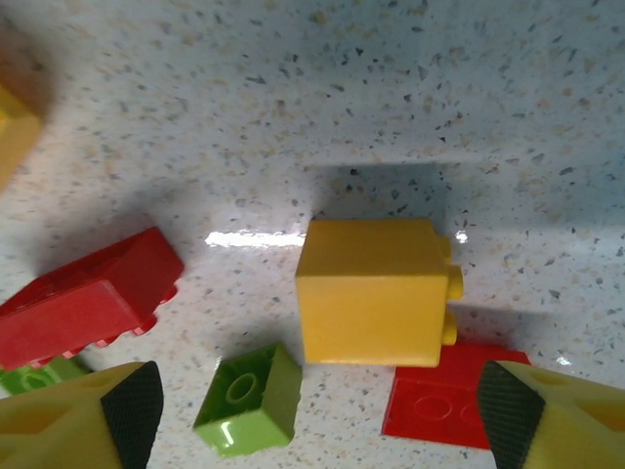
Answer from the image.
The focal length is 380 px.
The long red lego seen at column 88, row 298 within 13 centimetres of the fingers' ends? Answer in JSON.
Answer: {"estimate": true}
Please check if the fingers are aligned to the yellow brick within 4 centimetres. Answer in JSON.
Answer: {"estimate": true}
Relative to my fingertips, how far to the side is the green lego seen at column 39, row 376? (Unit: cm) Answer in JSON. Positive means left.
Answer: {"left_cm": 11.9}
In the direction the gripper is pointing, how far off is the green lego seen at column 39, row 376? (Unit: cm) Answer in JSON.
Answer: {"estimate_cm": 5.0}
